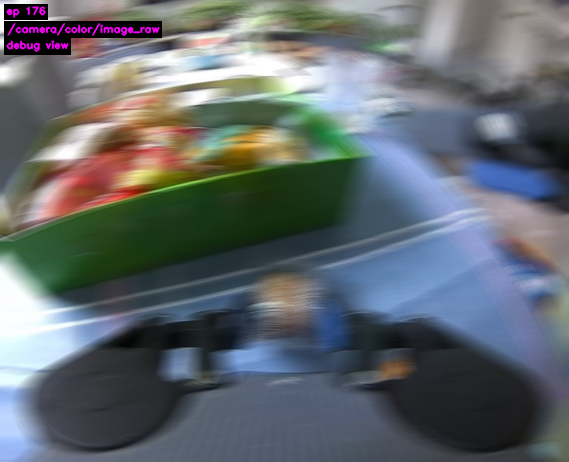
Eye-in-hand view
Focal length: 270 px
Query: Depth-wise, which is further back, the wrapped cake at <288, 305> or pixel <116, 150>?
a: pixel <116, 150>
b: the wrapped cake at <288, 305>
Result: a
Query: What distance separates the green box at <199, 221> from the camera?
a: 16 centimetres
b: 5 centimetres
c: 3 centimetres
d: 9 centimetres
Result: a
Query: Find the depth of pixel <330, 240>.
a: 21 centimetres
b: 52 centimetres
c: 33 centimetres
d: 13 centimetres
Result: a
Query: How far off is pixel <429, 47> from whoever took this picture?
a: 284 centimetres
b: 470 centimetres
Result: a
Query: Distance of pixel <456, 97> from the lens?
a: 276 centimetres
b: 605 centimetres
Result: a
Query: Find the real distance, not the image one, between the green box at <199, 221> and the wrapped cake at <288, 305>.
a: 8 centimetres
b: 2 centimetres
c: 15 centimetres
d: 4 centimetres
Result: a
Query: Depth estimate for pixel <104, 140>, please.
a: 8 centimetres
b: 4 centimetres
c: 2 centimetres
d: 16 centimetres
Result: d
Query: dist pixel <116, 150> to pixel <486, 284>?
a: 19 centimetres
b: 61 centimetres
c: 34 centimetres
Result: c
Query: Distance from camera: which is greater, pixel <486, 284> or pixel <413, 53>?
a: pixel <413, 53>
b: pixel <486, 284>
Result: a
